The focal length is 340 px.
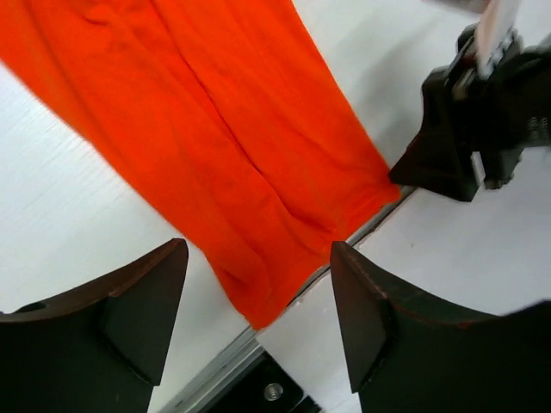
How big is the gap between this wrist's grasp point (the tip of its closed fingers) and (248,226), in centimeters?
17.0

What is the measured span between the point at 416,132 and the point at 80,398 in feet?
1.211

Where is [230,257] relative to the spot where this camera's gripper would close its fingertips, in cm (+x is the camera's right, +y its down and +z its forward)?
(-3.1, 2.8, 16.8)

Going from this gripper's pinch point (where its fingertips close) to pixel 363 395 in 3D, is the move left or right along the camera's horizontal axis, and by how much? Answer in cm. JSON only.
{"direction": "right", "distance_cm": 3.7}

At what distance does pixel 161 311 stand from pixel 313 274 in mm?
242

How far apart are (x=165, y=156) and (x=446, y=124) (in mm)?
219

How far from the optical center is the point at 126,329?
0.099m

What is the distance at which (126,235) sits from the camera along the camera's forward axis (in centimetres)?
29.9

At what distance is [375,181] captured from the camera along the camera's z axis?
13.62 inches

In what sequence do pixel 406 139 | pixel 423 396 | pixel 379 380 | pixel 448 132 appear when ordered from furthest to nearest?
pixel 406 139 > pixel 448 132 > pixel 379 380 > pixel 423 396

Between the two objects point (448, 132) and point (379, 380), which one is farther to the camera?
point (448, 132)

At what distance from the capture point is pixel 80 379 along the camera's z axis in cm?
7.5

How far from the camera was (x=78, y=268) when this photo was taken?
293 millimetres

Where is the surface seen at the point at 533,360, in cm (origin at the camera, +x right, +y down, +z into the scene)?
(3.4, 2.0, 4.3)

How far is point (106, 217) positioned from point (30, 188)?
0.062 metres

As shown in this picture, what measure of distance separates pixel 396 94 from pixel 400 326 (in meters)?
0.322

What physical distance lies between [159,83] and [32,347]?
0.850 feet

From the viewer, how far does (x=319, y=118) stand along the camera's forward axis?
32.0 cm

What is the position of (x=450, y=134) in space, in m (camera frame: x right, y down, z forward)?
(0.123, -0.051, 0.226)

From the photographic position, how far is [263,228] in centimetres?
32.1

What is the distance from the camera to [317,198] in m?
0.329

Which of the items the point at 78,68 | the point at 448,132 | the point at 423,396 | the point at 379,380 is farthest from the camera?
the point at 78,68

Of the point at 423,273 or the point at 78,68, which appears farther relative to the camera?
the point at 423,273

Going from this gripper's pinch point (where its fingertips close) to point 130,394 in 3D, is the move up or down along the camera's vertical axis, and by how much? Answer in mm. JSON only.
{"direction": "down", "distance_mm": 39}

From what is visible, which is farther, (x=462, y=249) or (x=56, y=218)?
(x=462, y=249)

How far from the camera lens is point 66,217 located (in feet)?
0.934

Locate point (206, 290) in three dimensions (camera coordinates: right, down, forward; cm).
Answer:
(-6.0, 7.7, 32.4)
